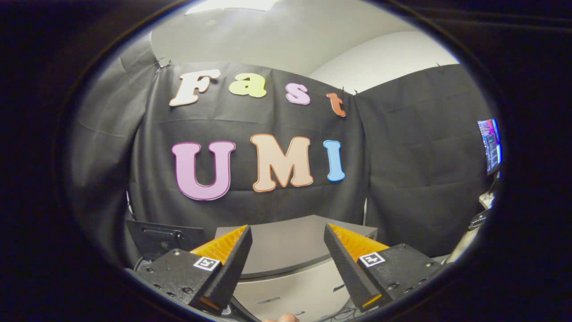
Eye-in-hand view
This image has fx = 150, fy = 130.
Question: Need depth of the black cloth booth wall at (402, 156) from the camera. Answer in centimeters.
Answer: About 81.3 cm.

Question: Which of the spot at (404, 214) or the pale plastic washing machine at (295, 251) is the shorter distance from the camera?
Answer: The pale plastic washing machine at (295, 251).

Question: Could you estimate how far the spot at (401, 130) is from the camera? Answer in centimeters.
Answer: About 82.3 cm.

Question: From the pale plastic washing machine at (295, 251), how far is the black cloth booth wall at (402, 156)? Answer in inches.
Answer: About 40.3 in.

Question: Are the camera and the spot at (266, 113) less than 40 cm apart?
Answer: No.

